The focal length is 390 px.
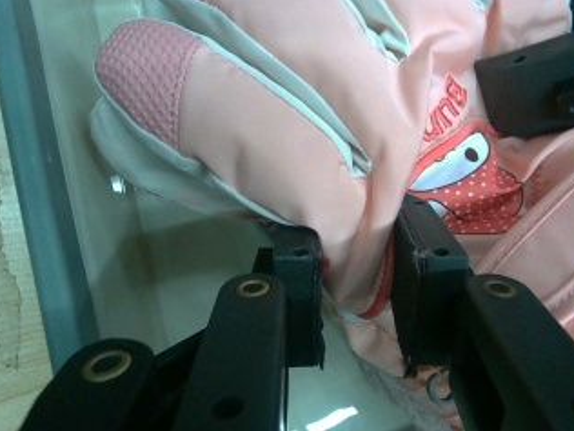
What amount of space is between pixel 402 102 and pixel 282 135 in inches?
1.00

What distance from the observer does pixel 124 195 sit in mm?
147

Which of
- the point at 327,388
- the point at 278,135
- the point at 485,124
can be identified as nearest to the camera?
the point at 278,135

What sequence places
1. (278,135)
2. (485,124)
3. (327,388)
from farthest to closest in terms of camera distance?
(327,388) → (485,124) → (278,135)

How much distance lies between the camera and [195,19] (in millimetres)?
72

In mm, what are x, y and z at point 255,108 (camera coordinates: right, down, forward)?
(-6, -20, 73)

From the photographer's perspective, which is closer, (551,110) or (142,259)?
(551,110)

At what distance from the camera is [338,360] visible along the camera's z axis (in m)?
0.149

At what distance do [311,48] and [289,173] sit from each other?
0.92 inches

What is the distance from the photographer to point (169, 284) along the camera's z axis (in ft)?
0.478

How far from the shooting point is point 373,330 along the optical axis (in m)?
0.096

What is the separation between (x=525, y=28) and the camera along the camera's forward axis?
0.295 ft

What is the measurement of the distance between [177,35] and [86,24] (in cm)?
10.5

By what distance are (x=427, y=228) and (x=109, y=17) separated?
0.156 meters

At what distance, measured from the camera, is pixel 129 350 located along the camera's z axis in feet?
0.196

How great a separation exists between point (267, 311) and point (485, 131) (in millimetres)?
80

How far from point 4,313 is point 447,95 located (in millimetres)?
160

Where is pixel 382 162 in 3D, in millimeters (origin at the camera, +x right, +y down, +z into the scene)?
(20, -11, 80)

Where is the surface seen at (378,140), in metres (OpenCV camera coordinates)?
(0.019, -0.015, 0.078)

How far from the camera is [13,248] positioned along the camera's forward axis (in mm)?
150

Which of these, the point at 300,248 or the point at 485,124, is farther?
the point at 485,124

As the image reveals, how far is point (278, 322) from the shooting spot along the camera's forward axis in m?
0.061

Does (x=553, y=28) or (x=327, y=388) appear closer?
(x=553, y=28)
